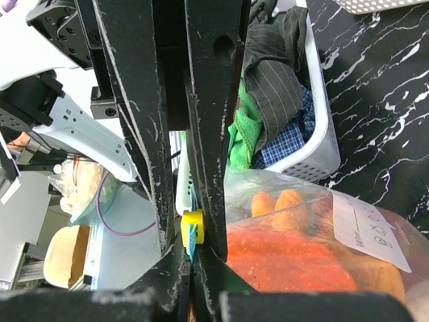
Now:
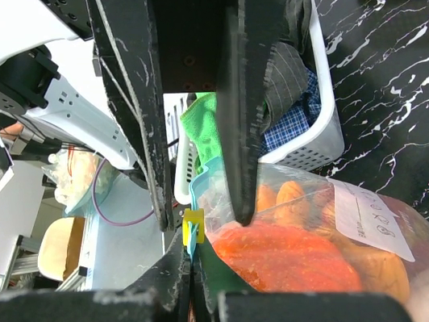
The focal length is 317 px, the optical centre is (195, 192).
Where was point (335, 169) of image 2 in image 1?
[332, 183]
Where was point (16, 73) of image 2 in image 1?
[23, 92]
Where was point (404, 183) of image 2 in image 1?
[398, 198]
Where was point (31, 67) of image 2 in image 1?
[37, 87]
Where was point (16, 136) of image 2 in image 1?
[23, 147]
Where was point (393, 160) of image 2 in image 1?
[387, 174]
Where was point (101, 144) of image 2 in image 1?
[104, 158]
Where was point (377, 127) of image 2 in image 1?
[372, 142]
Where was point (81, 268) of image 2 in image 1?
[85, 276]
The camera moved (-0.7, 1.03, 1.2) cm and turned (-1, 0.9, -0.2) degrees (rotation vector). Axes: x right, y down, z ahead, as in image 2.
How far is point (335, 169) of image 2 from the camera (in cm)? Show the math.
In image 1: (332, 183)
Lens distortion: small
With the camera's turn undone = (332, 183) rotated by (1, -0.9, 0.2) degrees = (326, 178)
Shift in x = 326 - 335 = -9 px, too small to triangulate
Depth by eye ≈ 40.6 cm
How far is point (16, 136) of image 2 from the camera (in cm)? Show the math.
In image 1: (23, 147)
Lens distortion: small
With the camera's turn undone = (23, 147) rotated by (1, -0.9, 0.2) degrees = (16, 140)
Shift in y = 140 - 136 = 4 px, too small to triangulate
Depth by eye ≈ 88.7 cm
